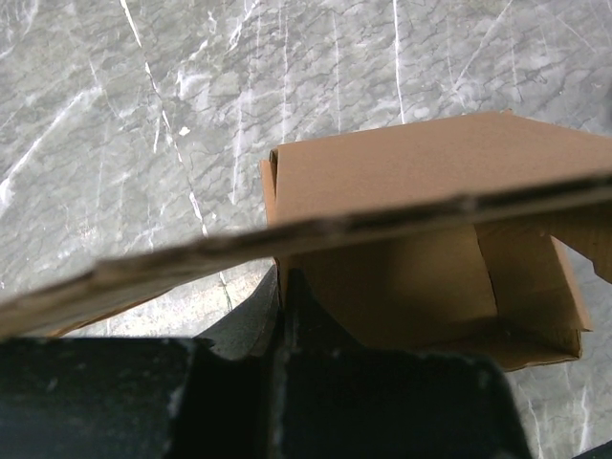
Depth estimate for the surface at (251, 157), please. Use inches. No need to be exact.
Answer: 9 inches from the camera.
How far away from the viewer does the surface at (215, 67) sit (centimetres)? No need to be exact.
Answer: That's 25 centimetres.
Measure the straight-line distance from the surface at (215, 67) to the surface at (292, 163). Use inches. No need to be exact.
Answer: Somewhere around 6 inches.
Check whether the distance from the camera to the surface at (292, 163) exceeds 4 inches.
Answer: Yes
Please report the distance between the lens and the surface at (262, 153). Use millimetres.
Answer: The camera is 234 millimetres from the surface at (262, 153).
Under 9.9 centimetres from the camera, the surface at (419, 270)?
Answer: No
